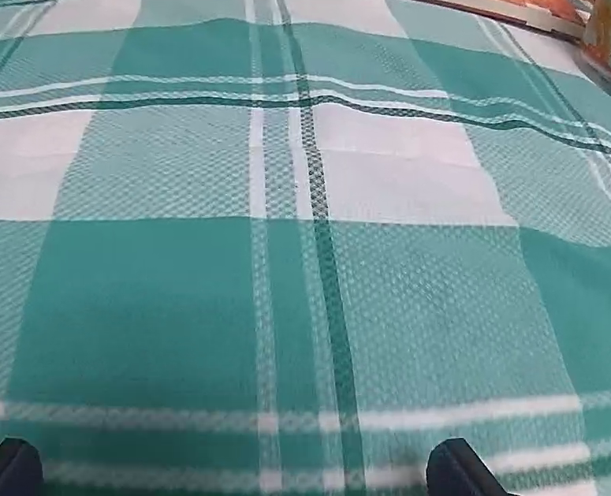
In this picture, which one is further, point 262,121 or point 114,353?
point 262,121

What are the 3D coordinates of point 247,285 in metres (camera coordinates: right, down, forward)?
(-0.018, 0.012, 0.152)

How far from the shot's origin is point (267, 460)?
0.384ft

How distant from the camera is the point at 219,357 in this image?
13.5 cm

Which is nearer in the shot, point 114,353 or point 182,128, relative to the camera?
point 114,353

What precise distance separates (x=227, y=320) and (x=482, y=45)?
0.916 feet

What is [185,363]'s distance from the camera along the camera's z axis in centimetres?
13.2

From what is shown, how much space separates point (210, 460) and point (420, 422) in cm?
6.0

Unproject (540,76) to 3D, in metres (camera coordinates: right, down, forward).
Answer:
(0.164, -0.121, 0.293)

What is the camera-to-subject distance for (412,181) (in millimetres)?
195

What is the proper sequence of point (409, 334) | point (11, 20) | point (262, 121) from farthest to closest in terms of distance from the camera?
point (11, 20) → point (262, 121) → point (409, 334)

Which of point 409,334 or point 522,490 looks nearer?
point 522,490

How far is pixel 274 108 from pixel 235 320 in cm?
11.5

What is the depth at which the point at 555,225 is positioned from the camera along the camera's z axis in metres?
0.191

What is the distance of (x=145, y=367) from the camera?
0.425 feet

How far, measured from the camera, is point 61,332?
133 millimetres

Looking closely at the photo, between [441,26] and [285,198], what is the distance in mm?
228

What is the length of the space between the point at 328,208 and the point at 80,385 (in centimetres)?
10.5

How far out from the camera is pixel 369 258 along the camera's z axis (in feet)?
0.544

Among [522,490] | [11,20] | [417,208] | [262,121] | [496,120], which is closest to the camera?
[522,490]

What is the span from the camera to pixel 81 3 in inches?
11.92

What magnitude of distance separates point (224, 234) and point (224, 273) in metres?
0.017

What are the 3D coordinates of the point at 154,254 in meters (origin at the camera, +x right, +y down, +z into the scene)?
(-0.050, 0.002, 0.156)
